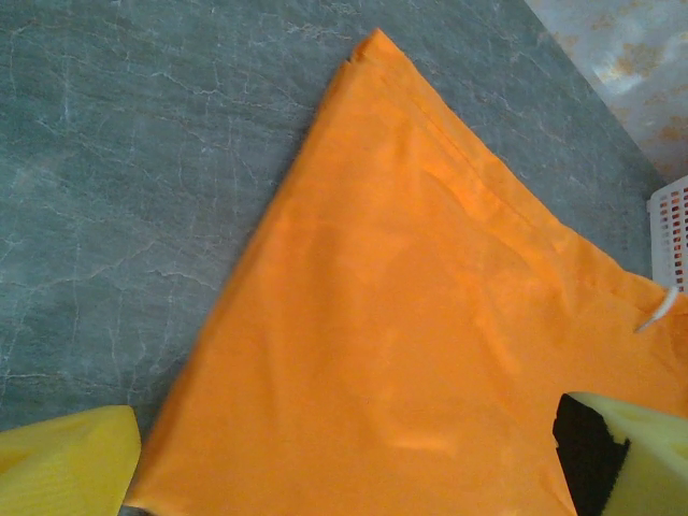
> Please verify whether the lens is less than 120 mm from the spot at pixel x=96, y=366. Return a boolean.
false
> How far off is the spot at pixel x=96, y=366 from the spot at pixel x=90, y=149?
about 94 mm
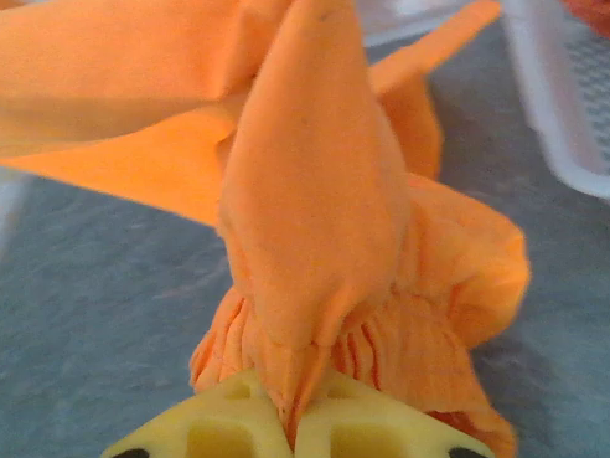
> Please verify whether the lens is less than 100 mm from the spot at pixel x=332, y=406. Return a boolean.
true
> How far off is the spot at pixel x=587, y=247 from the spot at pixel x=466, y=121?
about 167 mm
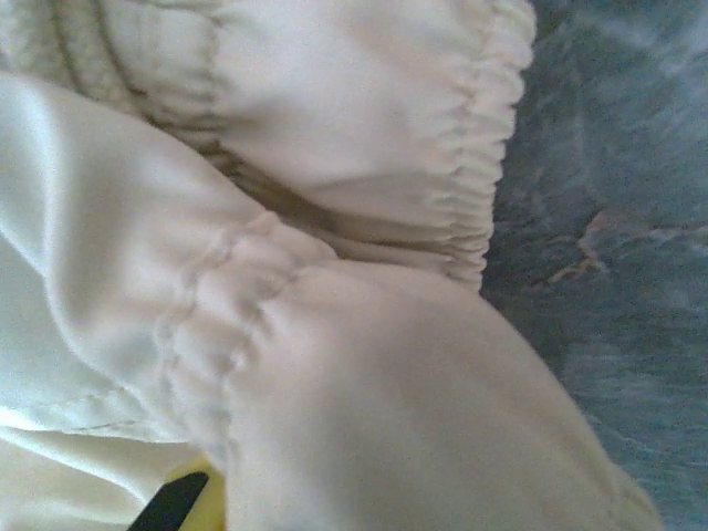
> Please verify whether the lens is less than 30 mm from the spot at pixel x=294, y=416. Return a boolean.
false
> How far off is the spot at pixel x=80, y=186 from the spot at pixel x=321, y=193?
about 36 mm
